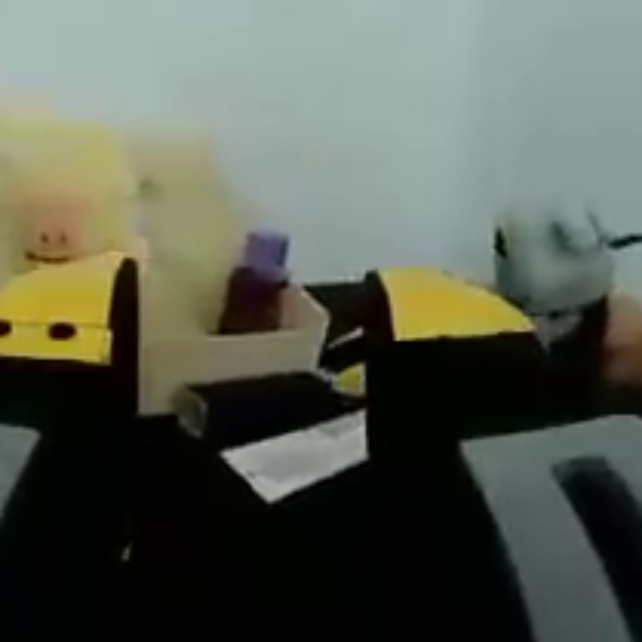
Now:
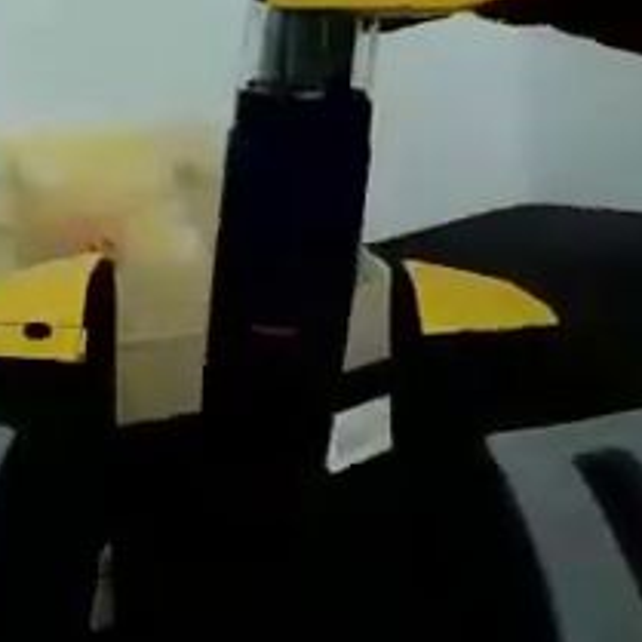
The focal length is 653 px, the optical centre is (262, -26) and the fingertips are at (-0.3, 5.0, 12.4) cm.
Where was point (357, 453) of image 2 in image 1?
[292, 479]
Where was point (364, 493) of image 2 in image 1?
[327, 505]
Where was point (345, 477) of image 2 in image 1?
[291, 501]
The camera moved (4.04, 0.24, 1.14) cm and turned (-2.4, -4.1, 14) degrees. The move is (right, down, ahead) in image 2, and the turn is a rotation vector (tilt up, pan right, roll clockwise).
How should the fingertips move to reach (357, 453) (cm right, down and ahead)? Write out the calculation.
In image 1: (292, 479)
Lens distortion: too large to triangulate
Depth by eye ≈ 24.0 cm
Right of the camera ≈ 4.4 cm
Down from the camera ≈ 22.1 cm
From the fingertips = (right, down, depth) - fingertips = (4.4, 22.1, 24.0) - (-0.3, 5.0, 12.4) = (4.7, 17.1, 11.6) cm
Between the fingers? no
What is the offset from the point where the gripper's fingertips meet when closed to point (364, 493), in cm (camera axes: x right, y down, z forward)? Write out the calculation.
In image 1: (327, 505)
Lens distortion: too large to triangulate
Depth by eye ≈ 21.0 cm
Right of the camera ≈ 4.3 cm
Down from the camera ≈ 22.1 cm
From the fingertips = (right, down, depth) - fingertips = (4.3, 22.1, 21.0) - (-0.3, 5.0, 12.4) = (4.6, 17.1, 8.6) cm
Between the fingers? no
